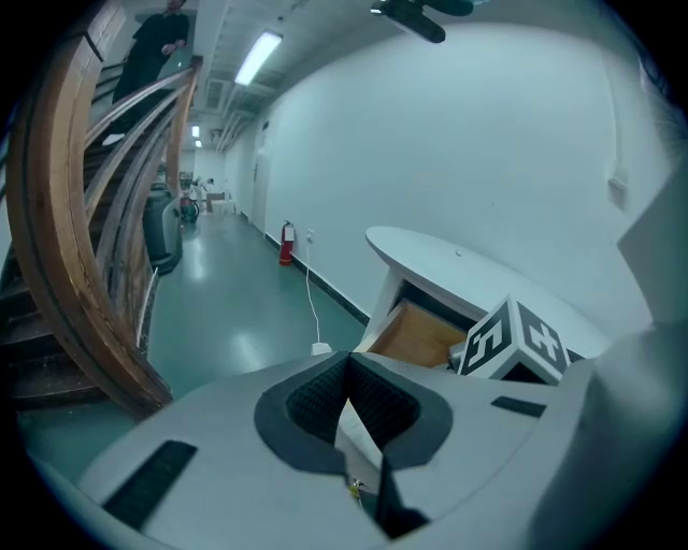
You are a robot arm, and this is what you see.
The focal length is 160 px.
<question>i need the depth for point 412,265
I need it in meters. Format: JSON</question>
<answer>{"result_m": 0.22}</answer>
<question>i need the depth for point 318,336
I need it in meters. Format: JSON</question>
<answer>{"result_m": 1.00}</answer>
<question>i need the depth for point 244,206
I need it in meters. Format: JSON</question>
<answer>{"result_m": 2.98}</answer>
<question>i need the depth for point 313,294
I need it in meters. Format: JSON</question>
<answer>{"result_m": 1.35}</answer>
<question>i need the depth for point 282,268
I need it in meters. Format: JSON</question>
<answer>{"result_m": 1.64}</answer>
